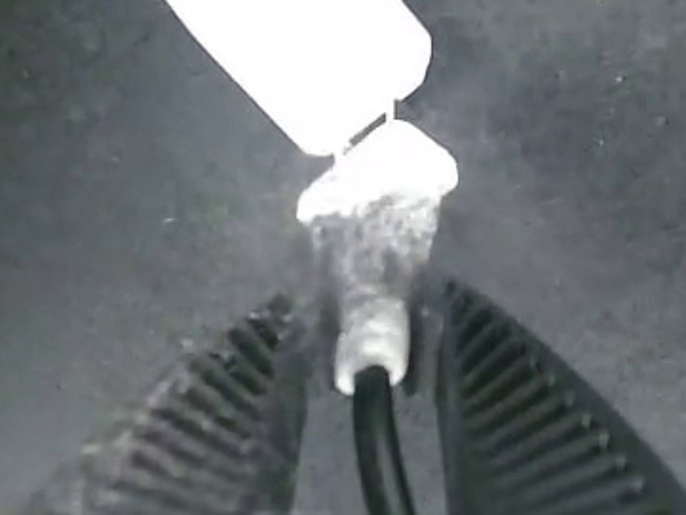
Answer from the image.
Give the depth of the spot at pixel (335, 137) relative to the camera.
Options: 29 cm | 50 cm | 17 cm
17 cm
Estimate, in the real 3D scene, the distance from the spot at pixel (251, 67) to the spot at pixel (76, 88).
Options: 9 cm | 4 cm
4 cm
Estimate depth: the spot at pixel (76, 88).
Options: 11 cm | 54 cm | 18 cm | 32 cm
18 cm
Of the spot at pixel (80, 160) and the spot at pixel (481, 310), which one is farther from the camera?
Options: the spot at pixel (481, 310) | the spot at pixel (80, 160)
the spot at pixel (80, 160)
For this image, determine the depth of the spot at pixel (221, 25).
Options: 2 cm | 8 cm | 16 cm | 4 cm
16 cm
